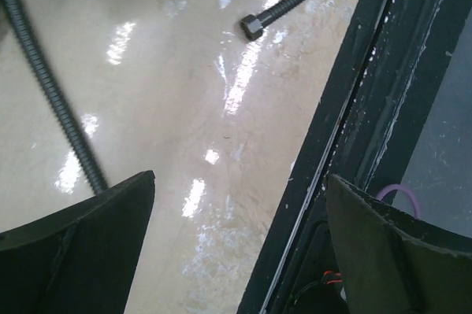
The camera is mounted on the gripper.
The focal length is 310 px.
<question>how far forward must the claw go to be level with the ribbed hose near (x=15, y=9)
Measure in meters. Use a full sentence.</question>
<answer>Ignoring sideways offset, the ribbed hose near (x=15, y=9) is ahead of the fingertips along the gripper's axis by 0.155 m.</answer>
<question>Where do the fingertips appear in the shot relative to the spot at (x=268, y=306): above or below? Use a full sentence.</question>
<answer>The fingertips appear above the spot at (x=268, y=306) in the shot.</answer>
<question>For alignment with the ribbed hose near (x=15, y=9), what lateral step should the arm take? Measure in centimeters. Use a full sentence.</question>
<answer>Compared with the fingertips, the ribbed hose near (x=15, y=9) sits off to the side by 18.3 cm left.</answer>
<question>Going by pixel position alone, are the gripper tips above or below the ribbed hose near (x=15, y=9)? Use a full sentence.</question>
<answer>In the frame, the gripper tips are below the ribbed hose near (x=15, y=9).</answer>
